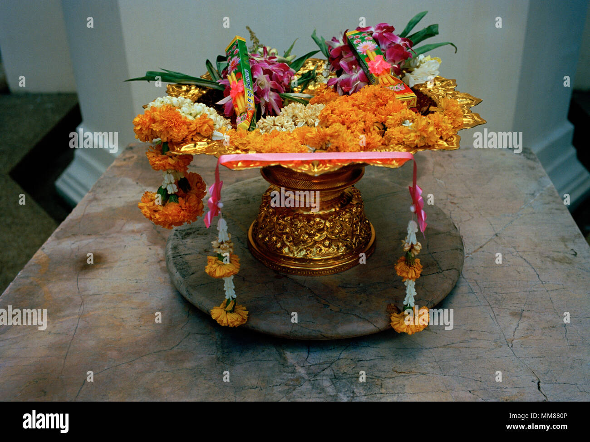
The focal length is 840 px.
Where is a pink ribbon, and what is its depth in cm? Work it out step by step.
Position in the image: (311, 157)
Endpoints: (215, 173), (417, 171)
Size in pixels = √((417 − 215)² + (173 − 171)²) = 202 px
Physical size ≈ 22.0 cm
Depth = focal length × physical size ÷ size in pixels = 840 × 22.0 ÷ 202 = 91.5 cm
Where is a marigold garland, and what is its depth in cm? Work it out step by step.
Position in the image: (354, 125)
Endpoints: (220, 130), (460, 116)
Size in pixels = √((460 − 220)² + (130 − 116)²) = 240 px
Physical size ≈ 28.7 cm
Depth = focal length × physical size ÷ size in pixels = 840 × 28.7 ÷ 240 = 100.5 cm
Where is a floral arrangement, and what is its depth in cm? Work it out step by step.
Position in the image: (297, 127)
Endpoints: (144, 193), (455, 49)
Size in pixels = √((455 − 144)² + (193 − 49)²) = 343 px
Physical size ≈ 42.8 cm
Depth = focal length × physical size ÷ size in pixels = 840 × 42.8 ÷ 343 = 104.8 cm
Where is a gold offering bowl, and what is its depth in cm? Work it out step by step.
Position in the image: (334, 189)
Endpoints: (249, 229), (483, 120)
Size in pixels = √((483 − 249)² + (229 − 120)²) = 258 px
Physical size ≈ 33.8 cm
Depth = focal length × physical size ÷ size in pixels = 840 × 33.8 ÷ 258 = 110.0 cm
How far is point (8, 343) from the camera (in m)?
1.04
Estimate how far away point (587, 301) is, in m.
1.08
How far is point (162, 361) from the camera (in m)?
1.00
